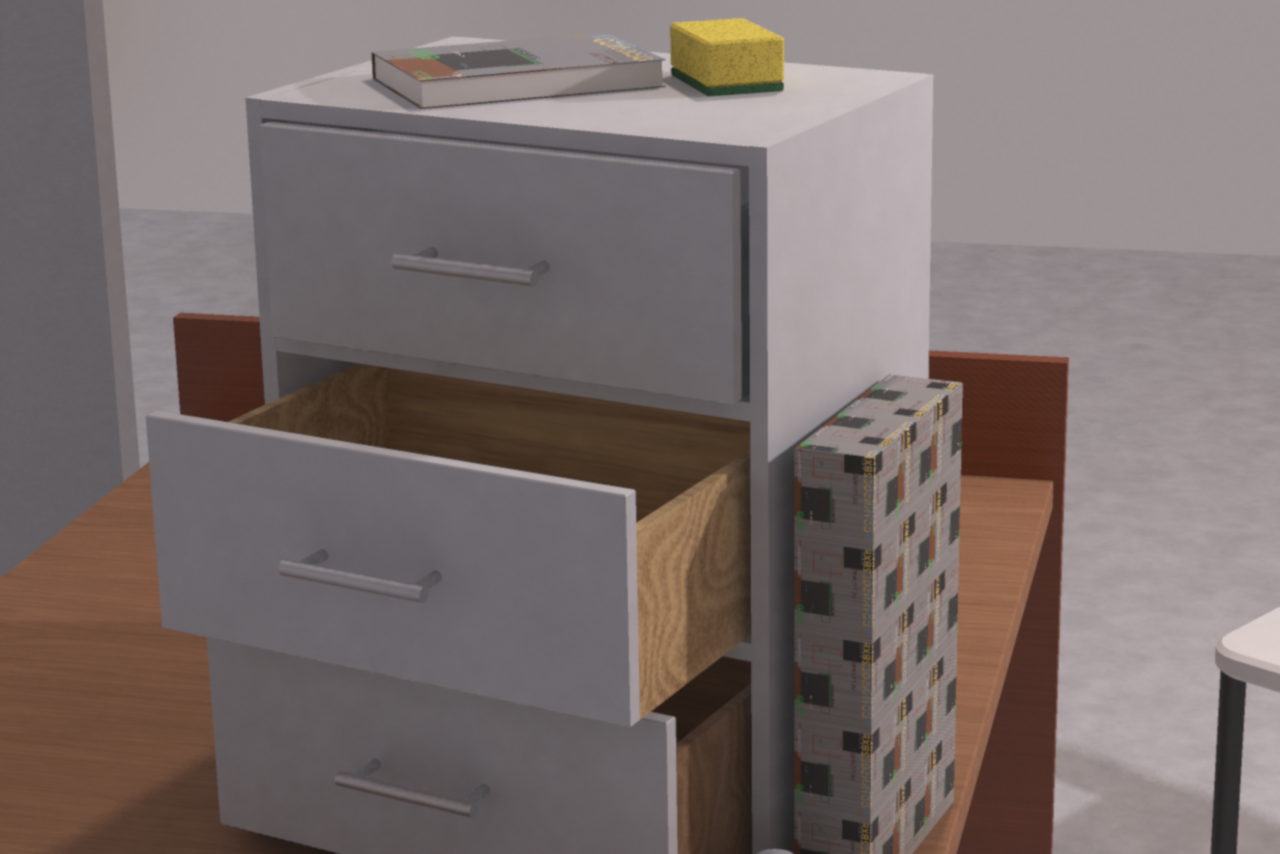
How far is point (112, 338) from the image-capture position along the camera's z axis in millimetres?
2971

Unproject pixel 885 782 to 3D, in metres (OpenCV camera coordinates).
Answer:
(0.167, 0.241, 1.808)

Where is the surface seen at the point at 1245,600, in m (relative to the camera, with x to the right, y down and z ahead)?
(0.947, 0.271, 4.168)

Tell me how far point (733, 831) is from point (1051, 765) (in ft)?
3.21

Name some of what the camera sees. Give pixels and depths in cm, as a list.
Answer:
- box [877,619]: 175.2 cm

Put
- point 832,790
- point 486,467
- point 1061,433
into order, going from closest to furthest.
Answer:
point 486,467, point 832,790, point 1061,433

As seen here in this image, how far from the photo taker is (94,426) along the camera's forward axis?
3.01m

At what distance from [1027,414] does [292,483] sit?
42.32 inches

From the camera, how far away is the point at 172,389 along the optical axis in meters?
5.34

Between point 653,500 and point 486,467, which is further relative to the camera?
point 653,500

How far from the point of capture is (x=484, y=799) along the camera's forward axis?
1791 millimetres

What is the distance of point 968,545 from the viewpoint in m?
2.47

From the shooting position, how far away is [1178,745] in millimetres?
3669

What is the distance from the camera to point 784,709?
1814mm

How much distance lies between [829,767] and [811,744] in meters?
0.02

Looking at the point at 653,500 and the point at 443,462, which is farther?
the point at 653,500

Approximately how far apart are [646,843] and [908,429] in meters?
0.32

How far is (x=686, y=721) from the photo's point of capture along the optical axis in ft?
6.65
